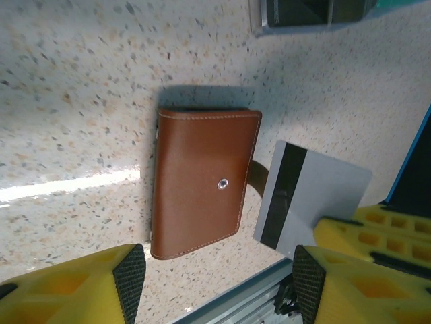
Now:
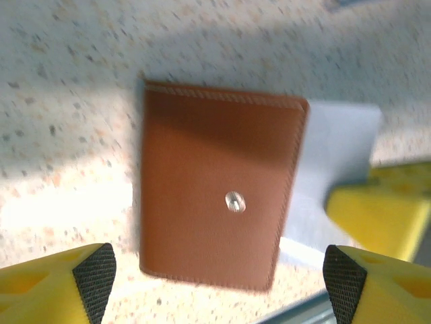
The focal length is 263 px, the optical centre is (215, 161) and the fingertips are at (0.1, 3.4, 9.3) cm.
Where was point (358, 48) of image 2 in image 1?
[282, 69]
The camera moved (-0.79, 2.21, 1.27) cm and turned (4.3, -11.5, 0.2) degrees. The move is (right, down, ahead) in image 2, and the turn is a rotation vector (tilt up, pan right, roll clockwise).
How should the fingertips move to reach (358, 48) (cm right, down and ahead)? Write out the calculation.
Match in image 1: (282, 69)
Lens distortion: small
With the camera's turn undone = (282, 69) rotated by (-4.3, 11.5, -0.2) degrees = (339, 84)
Disparity in y = 84 - 48 = 36 px
Pixels from centre = 84 - 161 = -77 px
Depth = (focal length × move down - pixels from centre × move ahead) / disparity = (263 × 2.21 - (-77) × 1.27) / 36 = (581.23 - (-97.79)) / 36 = 679.02 / 36 = 18.9 cm
Right of the camera = (x - centre x) × depth / focal length = (358 - 215) × 18.9 / 263 = 10.3 cm
Down from the camera = (y - centre y) × depth / focal length = (48 - 161) × 18.9 / 263 = -8.1 cm
From the fingertips = (right, down, depth) - fingertips = (10.3, -8.1, 18.9) - (0.1, 3.4, 9.3) = (10.2, -11.5, 9.6) cm
Is that point where the fingertips would close? no
